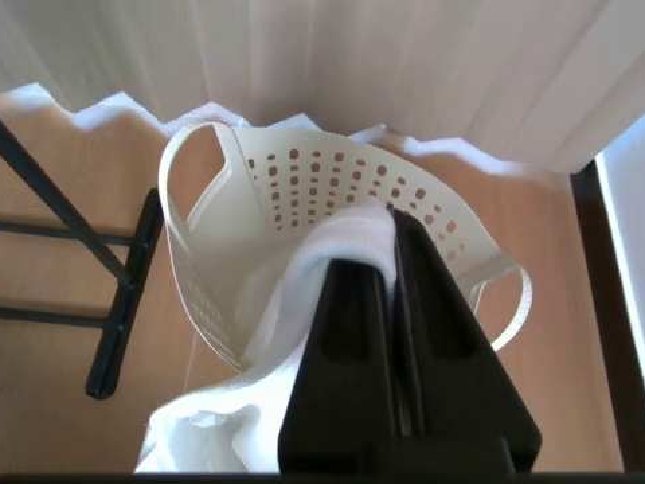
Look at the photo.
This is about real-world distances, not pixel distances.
Measure the point at (x=34, y=233) to the point at (x=40, y=117), straight line. Use a full sentence. The estimated distance from the point at (x=40, y=117) to the point at (x=34, y=233) is 29.2 cm.
What depth does the camera see the point at (x=34, y=233) at? Use a full sentence. Relative to the camera, the point at (x=34, y=233) sits at a depth of 87.0 cm.
Depth estimate for the point at (x=3, y=198), please. Use a full sentence. The distance from the camera to the point at (x=3, y=198) is 90.2 cm.
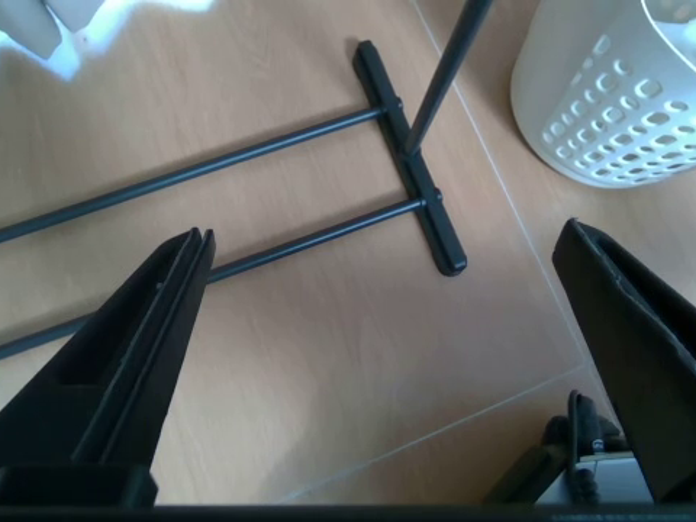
Measure the point at (x=370, y=322) to the point at (x=300, y=312), straight line. Use a full sentence. The estimated distance from the point at (x=300, y=312) to the point at (x=370, y=322) is 10.5 cm.
What depth does the camera see the point at (x=286, y=425) at? Use a full sentence. Relative to the camera, the point at (x=286, y=425) sits at a depth of 67.4 cm.
Depth estimate for the point at (x=300, y=312), please. Use a full sentence. The distance from the camera to the point at (x=300, y=312) is 70.7 cm.
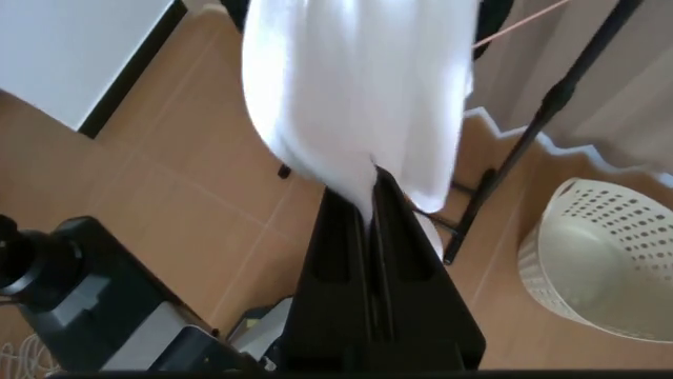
Measure the point at (x=598, y=346) to the point at (x=38, y=66), straight line. Use a full sentence. The estimated distance from the point at (x=38, y=66) to the point at (x=598, y=346) is 233.4 cm.
What depth does the camera see the point at (x=60, y=58) at? Use a full sentence. Relative to the camera, the point at (x=60, y=58) sits at a depth of 141.9 cm.
Depth estimate for the point at (x=598, y=346), please. Use a full sentence. The distance from the camera to the point at (x=598, y=346) is 111.3 cm.
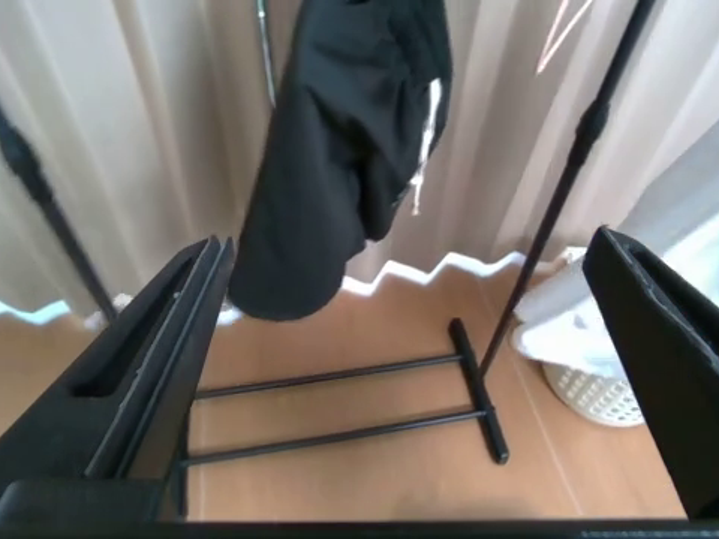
Measure the point at (x=107, y=211) to the point at (x=2, y=298), straight line. Use a full sentence. The estimated distance from the point at (x=2, y=298) to the point at (x=107, y=211) is 48.3 cm.
What depth does the camera see the point at (x=294, y=255) at? Use a full sentence. Relative to the camera, the point at (x=294, y=255) sits at a depth of 56.1 cm.
Depth estimate for the point at (x=379, y=472), please. Use a full sentence. The distance from the camera to the point at (x=379, y=472) is 119.4 cm.
